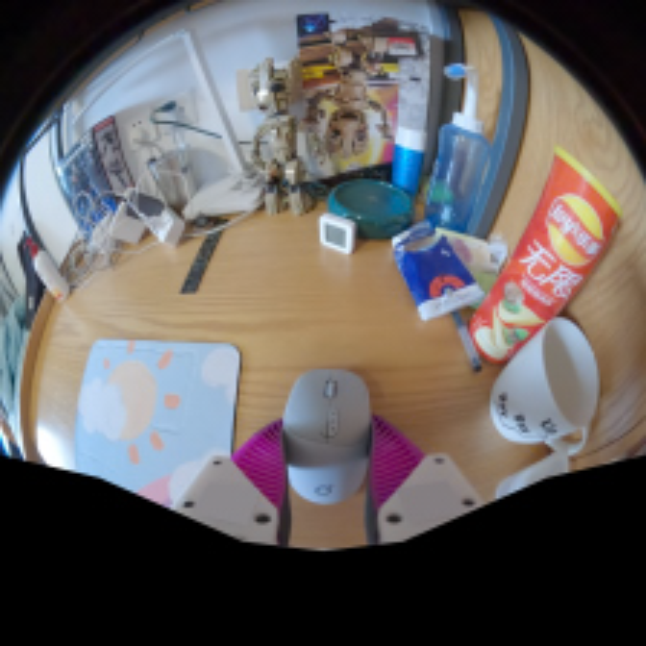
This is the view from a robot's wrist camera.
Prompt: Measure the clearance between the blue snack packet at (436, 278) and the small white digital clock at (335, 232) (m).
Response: 0.04 m

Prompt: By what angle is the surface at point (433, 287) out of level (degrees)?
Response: 14°

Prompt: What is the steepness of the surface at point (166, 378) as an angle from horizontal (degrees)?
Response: 0°

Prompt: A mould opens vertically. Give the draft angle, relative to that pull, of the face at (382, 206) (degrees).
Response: 87°

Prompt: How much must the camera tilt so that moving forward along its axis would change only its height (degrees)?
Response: 33°

